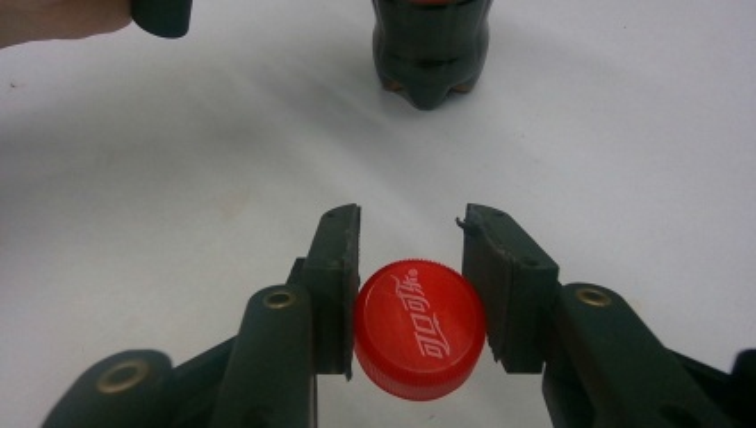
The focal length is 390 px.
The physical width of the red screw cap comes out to 1 inch.
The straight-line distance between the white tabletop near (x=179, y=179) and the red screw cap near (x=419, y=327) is 7 inches.
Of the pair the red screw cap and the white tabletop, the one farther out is the white tabletop.
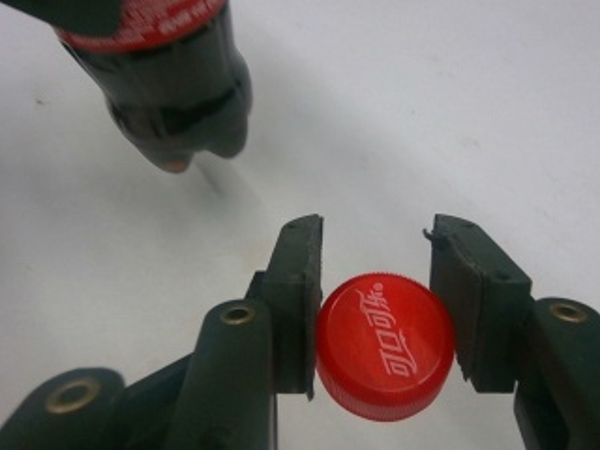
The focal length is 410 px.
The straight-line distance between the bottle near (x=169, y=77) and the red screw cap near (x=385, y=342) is 5 inches.
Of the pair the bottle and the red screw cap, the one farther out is the bottle.
